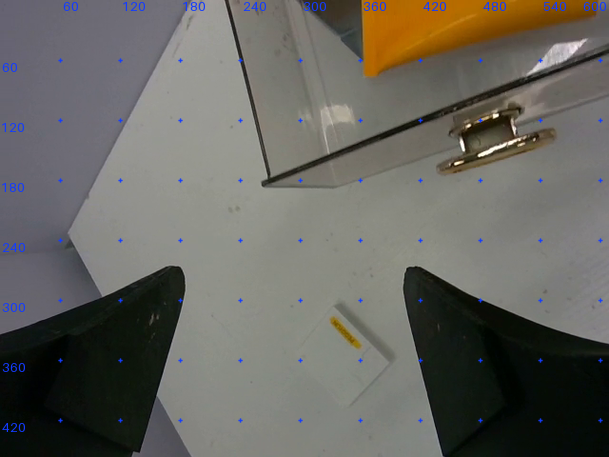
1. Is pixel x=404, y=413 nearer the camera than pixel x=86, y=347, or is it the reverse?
It looks like pixel x=86, y=347 is nearer.
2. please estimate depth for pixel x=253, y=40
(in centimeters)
I'd estimate 16.4 centimetres.
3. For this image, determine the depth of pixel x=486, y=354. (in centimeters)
It's 8.1 centimetres away.
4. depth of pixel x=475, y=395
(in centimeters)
I'd say 8.7 centimetres.
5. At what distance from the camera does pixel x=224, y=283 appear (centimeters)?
45.9 centimetres or so.
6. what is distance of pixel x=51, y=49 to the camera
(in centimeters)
Looks like 41.8 centimetres.
